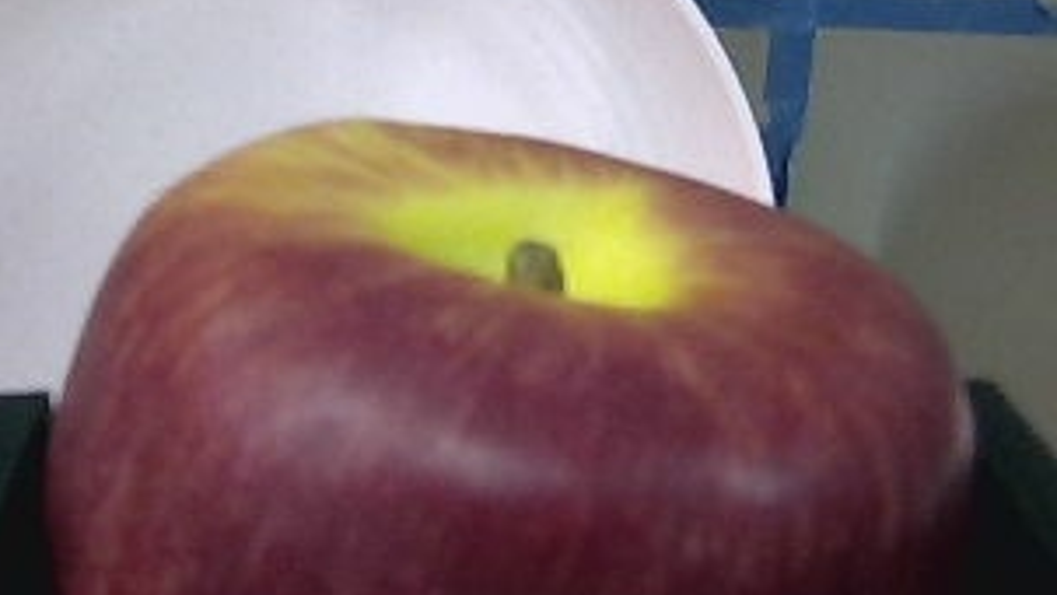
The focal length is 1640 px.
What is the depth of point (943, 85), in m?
0.352
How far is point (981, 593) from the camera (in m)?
0.131
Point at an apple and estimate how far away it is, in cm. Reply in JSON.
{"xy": [509, 484], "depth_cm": 10.4}
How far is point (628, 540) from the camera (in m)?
0.103
